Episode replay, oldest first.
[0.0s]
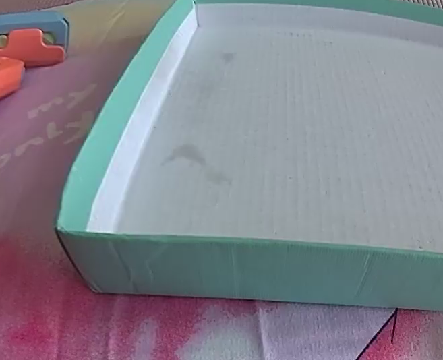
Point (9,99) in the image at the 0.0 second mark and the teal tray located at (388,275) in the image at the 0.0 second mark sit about 255 millimetres from each other.
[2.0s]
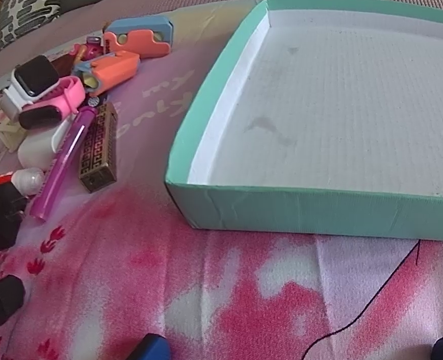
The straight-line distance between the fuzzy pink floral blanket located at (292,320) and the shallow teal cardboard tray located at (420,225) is 60 millimetres.
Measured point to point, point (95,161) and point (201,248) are 94 millimetres apart.
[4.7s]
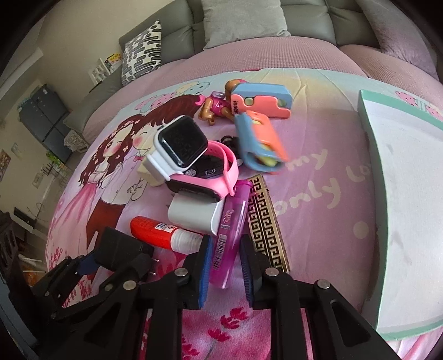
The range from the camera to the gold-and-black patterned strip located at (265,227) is 117 millimetres.
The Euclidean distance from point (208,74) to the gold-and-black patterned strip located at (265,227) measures 430 millimetres.
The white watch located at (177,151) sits 108 millimetres from the camera.
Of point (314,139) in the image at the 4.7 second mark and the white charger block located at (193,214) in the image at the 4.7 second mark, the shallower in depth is the white charger block located at (193,214) in the image at the 4.7 second mark.
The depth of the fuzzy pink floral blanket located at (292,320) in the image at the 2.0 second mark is 100 millimetres.
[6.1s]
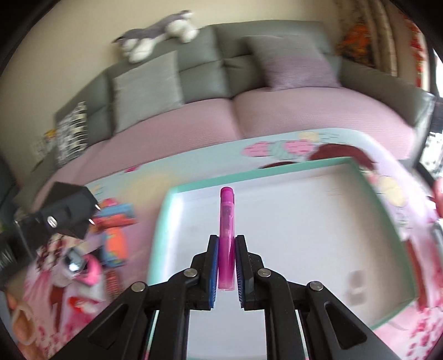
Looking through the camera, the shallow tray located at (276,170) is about 237 millimetres away.
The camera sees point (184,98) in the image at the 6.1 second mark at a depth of 781 millimetres.
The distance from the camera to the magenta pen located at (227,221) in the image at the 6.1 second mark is 123 millimetres.
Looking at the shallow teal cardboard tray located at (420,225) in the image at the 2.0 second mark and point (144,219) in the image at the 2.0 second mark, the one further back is point (144,219) in the image at the 2.0 second mark.
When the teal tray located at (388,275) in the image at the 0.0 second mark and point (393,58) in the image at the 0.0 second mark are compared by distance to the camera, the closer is the teal tray located at (388,275) in the image at the 0.0 second mark.
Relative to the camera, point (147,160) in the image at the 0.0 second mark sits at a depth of 177 millimetres.
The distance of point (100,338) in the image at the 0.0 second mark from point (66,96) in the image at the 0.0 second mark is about 171 millimetres.
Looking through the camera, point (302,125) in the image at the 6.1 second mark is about 401 millimetres away.
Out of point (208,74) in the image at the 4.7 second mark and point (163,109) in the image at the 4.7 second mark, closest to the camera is point (163,109) in the image at the 4.7 second mark.
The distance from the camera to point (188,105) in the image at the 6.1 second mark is 743 millimetres.
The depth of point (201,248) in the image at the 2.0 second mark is 131 millimetres.
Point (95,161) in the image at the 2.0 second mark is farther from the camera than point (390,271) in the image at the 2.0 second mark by 75 millimetres.
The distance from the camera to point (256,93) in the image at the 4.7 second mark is 158 millimetres.
